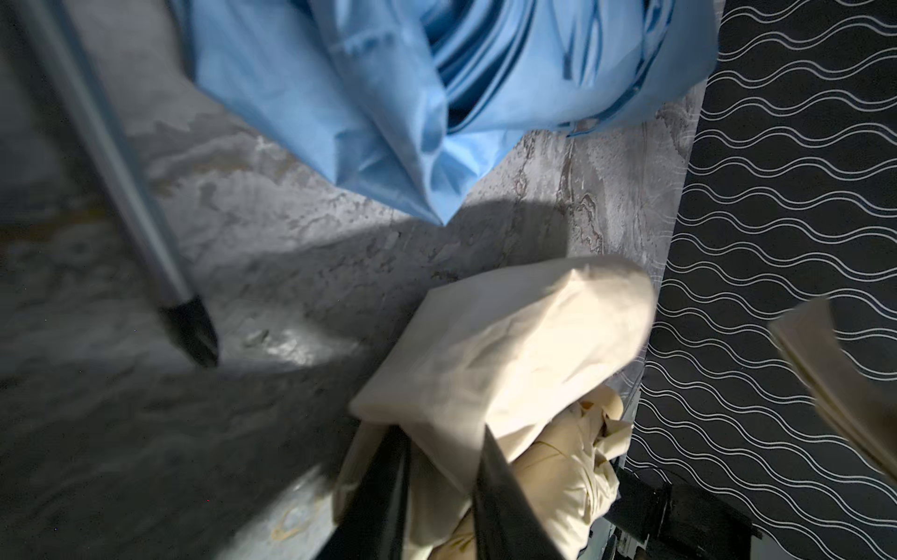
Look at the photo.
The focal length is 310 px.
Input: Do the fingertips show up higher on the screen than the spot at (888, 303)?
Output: No.
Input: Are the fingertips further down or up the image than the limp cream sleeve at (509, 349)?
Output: In the image, the fingertips appear further down.
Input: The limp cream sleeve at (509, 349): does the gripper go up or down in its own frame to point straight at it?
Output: Move the gripper up.
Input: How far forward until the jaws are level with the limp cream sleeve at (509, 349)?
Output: About 0.006m.
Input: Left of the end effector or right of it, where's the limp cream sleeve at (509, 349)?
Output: I'm going with right.
